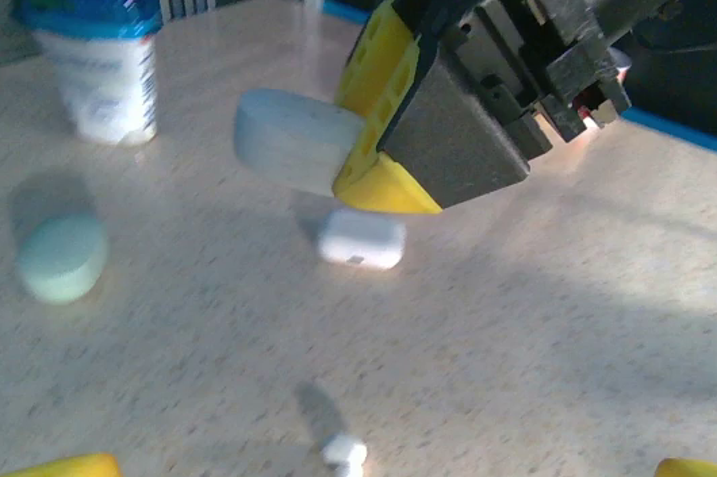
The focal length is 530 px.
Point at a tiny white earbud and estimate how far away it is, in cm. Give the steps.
Position in the image: (345, 460)
Edge pixels: (333, 468), (366, 451)
Span in pixels = sqrt((366 - 333)^2 + (468 - 451)^2) = 37 px
Actual span ≈ 1.8 cm
Depth = focal length * actual span / span in pixels = 530 * 1.8 / 37 = 25.8 cm
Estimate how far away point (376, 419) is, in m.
0.276
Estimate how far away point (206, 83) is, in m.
0.524
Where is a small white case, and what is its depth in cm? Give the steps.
Position in the image: (361, 238)
Edge pixels: (318, 231), (403, 248)
Span in pixels = sqrt((403 - 318)^2 + (248 - 231)^2) = 87 px
Actual span ≈ 5.8 cm
Depth = focal length * actual span / span in pixels = 530 * 5.8 / 87 = 35.3 cm
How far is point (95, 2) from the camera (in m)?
0.363
